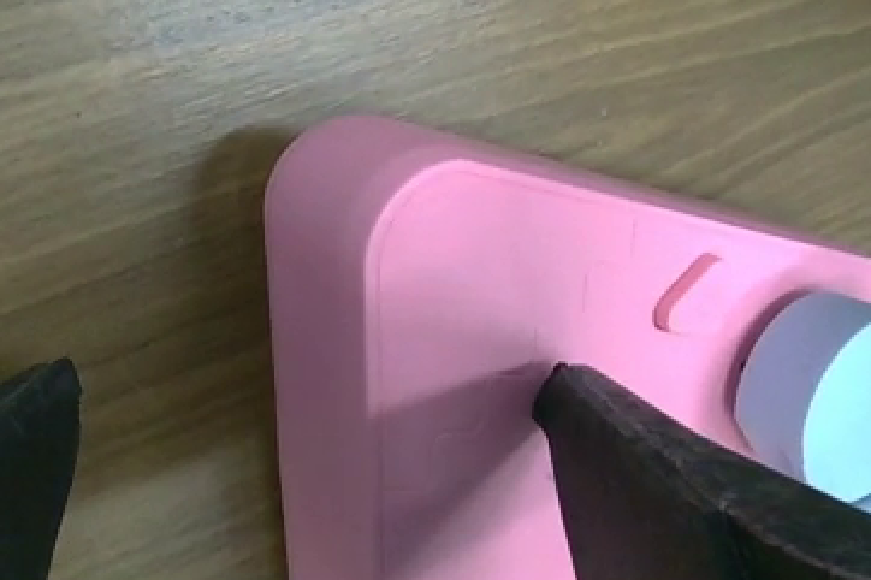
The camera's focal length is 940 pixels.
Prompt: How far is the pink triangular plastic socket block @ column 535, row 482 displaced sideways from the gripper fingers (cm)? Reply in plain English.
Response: For the fingers to line up with the pink triangular plastic socket block @ column 535, row 482, the hand should shift 3.6 cm right.

